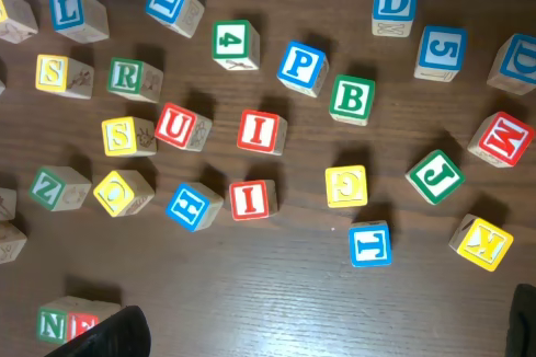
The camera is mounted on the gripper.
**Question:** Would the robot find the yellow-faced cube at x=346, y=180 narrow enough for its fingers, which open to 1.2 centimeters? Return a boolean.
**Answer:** false

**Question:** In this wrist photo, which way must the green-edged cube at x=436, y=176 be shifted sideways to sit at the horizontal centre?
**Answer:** left

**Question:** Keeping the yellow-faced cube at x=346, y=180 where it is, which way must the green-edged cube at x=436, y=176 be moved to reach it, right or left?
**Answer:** left

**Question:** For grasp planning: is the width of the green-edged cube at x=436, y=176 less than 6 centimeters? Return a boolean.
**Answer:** true

